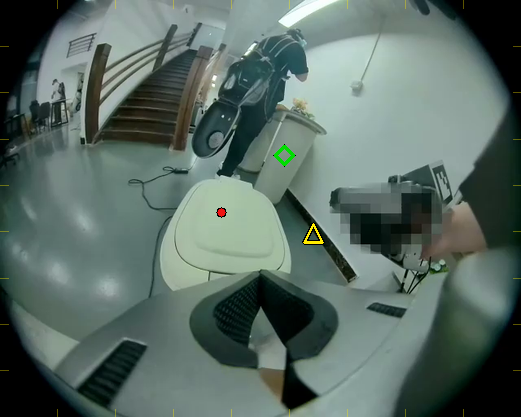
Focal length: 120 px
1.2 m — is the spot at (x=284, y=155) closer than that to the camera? yes
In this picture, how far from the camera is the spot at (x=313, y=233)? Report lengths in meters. 1.073
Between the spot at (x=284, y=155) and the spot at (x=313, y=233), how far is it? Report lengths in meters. 0.736
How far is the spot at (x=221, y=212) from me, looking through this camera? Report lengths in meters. 0.221
